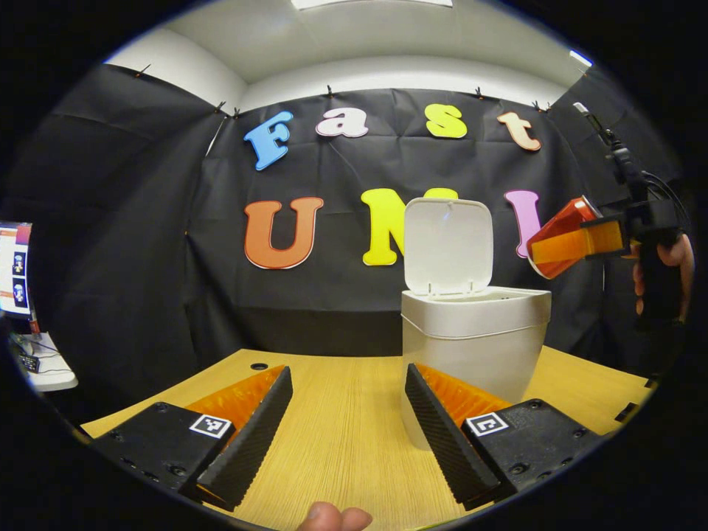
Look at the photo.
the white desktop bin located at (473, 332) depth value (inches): 8.3
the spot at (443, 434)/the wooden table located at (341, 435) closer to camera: spot at (443, 434)
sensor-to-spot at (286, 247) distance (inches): 30.3
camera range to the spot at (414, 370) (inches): 5.3
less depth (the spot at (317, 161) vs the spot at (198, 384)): spot at (198, 384)
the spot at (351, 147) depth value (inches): 30.9
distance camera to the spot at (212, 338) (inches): 28.5
